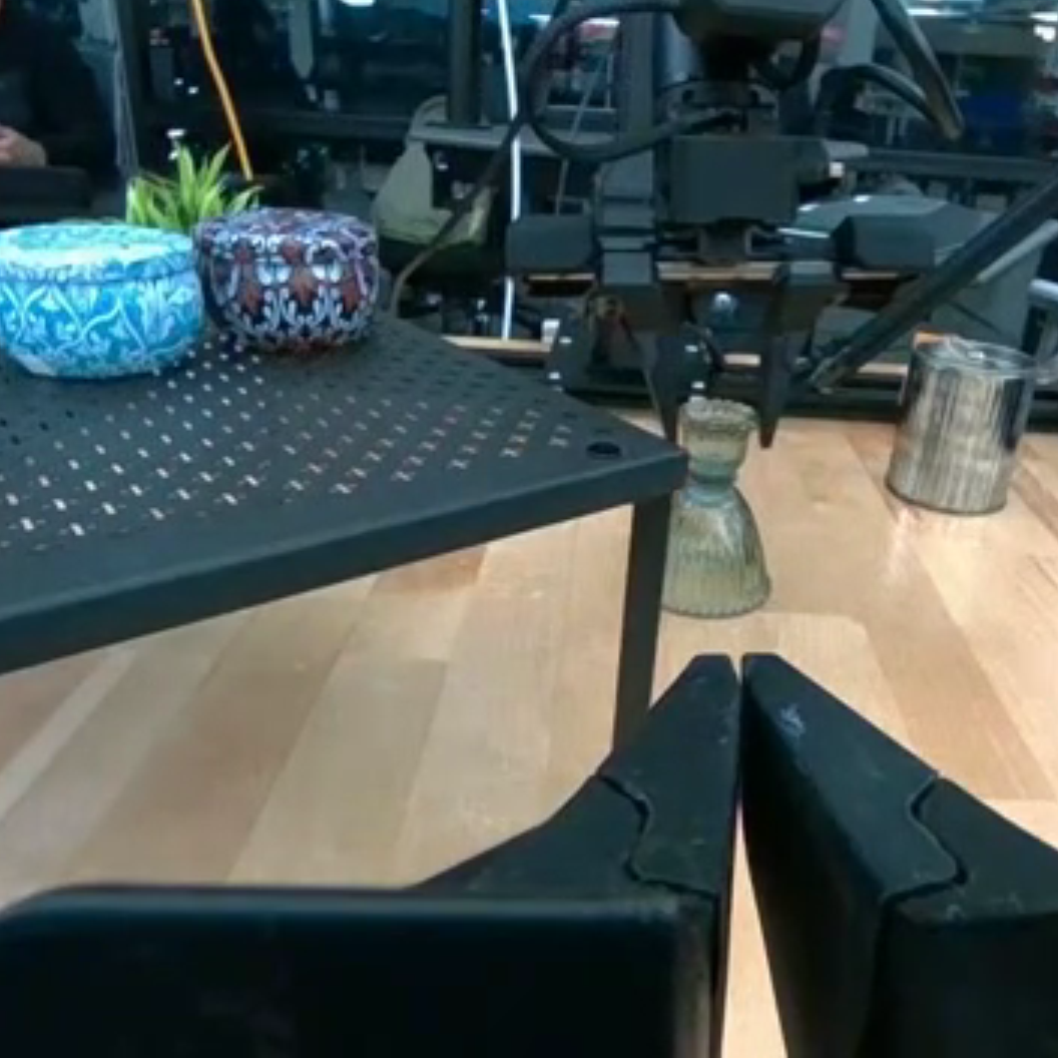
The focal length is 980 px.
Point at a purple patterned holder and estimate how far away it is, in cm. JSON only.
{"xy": [287, 259], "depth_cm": 31.9}
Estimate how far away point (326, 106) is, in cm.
304.8
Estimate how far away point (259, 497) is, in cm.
22.5
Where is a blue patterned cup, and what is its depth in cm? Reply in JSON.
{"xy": [85, 287], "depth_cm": 27.9}
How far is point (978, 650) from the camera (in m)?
0.450
